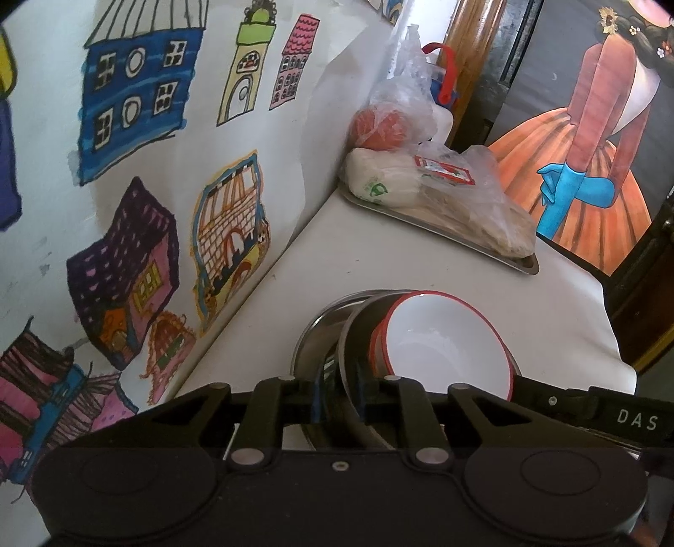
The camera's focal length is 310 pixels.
Measure how far the spot at column 188, row 169 and the spot at column 258, row 142 are from each other.
1. 1.4 cm 2. 0.6 cm 3. 6.3 cm 4. 2.9 cm
3. 6.3 cm
So which is further, the spot at column 254, row 68 or the spot at column 457, row 184?
1. the spot at column 457, row 184 2. the spot at column 254, row 68
1. the spot at column 457, row 184
Estimate the camera's range to the spot at column 188, row 169.
1. 34.3 cm 2. 11.5 cm 3. 19.8 cm
2. 11.5 cm
the depth at the spot at column 477, row 128?
1. 30.9 cm 2. 63.8 cm
2. 63.8 cm
Please tell me the depth of the spot at column 304, row 277 as seen from the camera.
1. 12.7 cm 2. 27.5 cm
2. 27.5 cm
